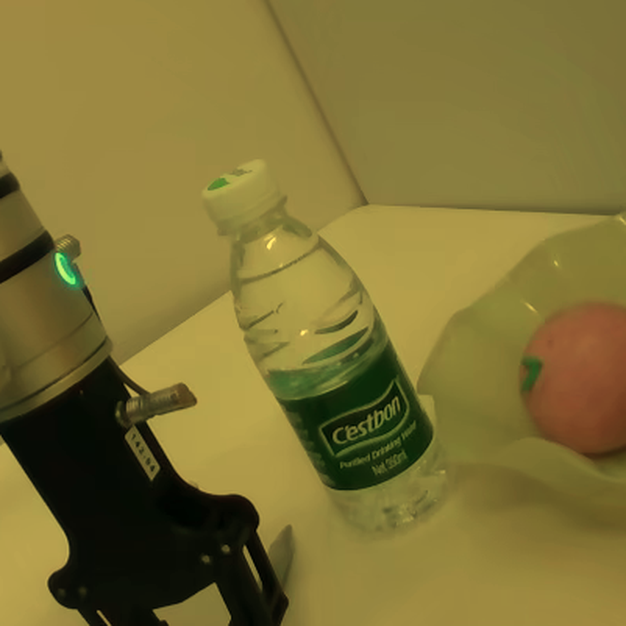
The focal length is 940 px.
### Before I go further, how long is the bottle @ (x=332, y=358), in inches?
7.1

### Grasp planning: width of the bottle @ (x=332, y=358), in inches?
2.3

